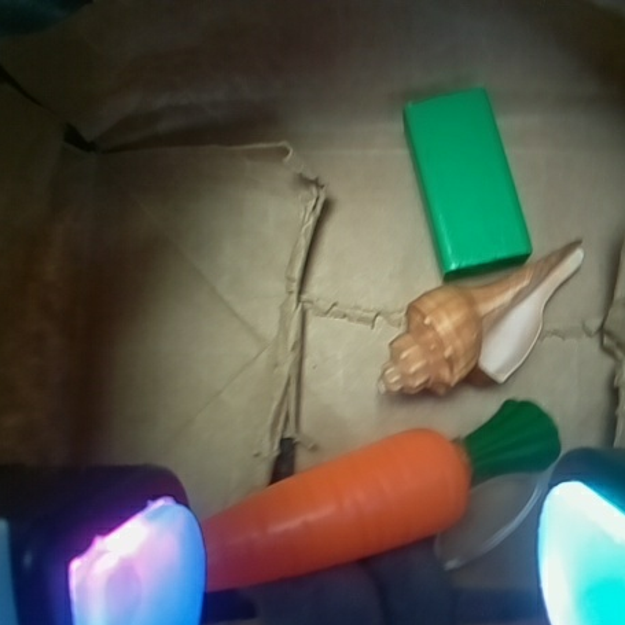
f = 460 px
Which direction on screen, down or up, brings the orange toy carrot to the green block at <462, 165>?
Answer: up
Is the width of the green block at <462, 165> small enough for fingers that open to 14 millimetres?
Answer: no
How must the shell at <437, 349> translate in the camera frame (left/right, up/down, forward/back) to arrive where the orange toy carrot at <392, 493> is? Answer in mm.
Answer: left by 14 millimetres, down by 37 millimetres, back by 10 millimetres
